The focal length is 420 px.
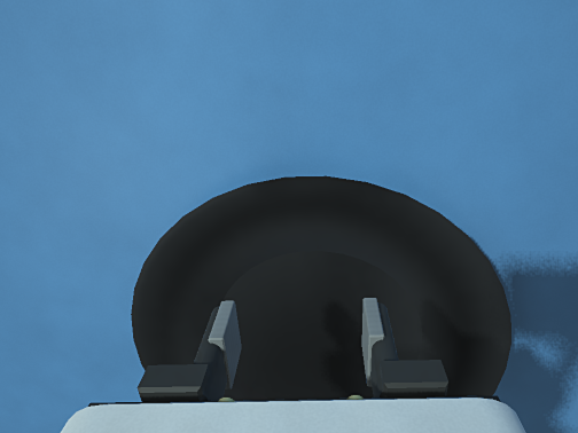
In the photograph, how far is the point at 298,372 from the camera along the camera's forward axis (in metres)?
0.257

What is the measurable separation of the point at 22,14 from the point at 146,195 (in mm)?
91

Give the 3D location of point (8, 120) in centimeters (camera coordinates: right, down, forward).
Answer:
(-13.4, -4.6, 21.6)

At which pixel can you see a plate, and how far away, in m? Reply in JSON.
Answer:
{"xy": [318, 288], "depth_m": 0.229}

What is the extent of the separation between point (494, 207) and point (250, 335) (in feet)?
0.501

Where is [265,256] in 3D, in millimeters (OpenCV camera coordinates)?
(-12, 21, 223)

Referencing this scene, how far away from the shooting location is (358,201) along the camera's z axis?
194 millimetres

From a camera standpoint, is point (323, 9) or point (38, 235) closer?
point (323, 9)

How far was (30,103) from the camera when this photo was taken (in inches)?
8.30

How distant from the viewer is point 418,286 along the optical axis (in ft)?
0.714

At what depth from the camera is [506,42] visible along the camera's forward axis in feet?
0.564

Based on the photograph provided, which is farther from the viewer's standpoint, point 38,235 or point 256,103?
point 38,235

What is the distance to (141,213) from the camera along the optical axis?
228 mm

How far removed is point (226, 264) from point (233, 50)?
104 mm

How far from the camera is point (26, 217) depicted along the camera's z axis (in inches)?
9.38

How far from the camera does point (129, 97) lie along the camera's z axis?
0.667 feet
